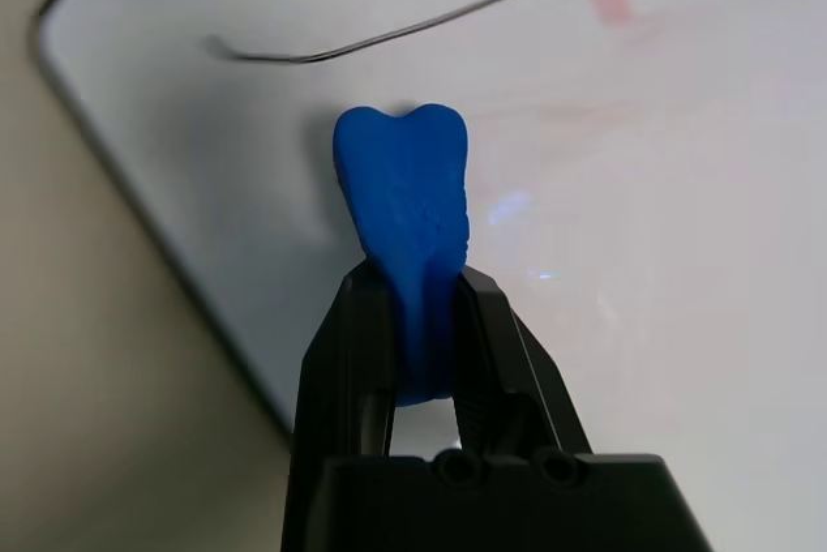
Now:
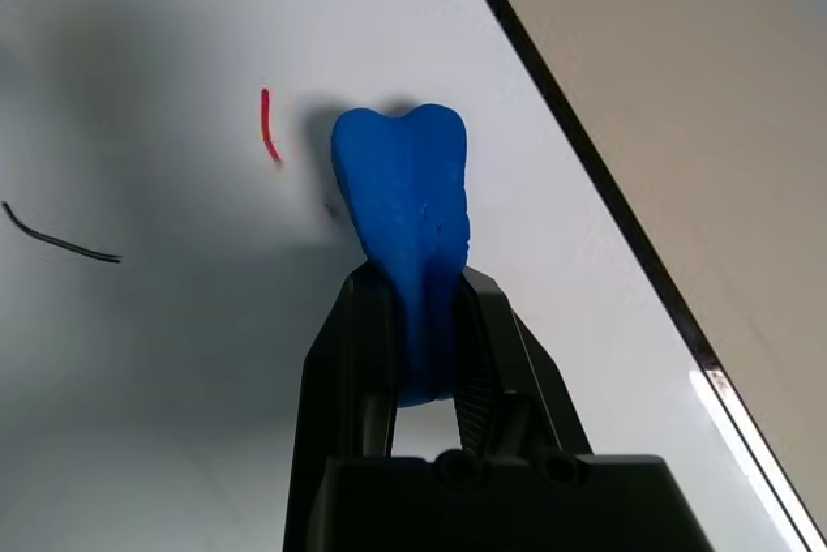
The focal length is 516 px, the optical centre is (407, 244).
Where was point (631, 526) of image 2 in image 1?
on the gripper
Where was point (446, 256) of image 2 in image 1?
on the gripper
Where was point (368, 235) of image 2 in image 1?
on the gripper
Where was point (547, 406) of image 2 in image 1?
on the gripper
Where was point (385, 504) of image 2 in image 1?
on the gripper
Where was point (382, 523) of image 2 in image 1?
on the gripper
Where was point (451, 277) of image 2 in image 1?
on the gripper
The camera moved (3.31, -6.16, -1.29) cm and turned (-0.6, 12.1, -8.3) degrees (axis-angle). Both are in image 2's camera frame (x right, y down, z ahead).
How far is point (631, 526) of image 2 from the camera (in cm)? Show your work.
In image 1: it moves with the camera, so can't triangulate
Estimated depth ≈ 6.1 cm
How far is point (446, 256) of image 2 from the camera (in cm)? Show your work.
In image 1: it moves with the camera, so can't triangulate
Estimated depth ≈ 12.2 cm
